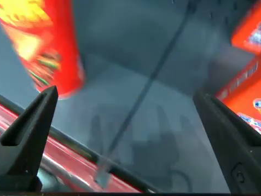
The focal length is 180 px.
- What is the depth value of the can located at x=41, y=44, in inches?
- 5.9 in.
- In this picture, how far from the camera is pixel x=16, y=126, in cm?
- 8.0 cm.
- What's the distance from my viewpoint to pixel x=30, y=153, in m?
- 0.077 m.
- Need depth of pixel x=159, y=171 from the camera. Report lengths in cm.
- 20.0 cm.
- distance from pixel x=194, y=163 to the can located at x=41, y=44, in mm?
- 201 mm.
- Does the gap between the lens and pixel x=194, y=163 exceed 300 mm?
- No.
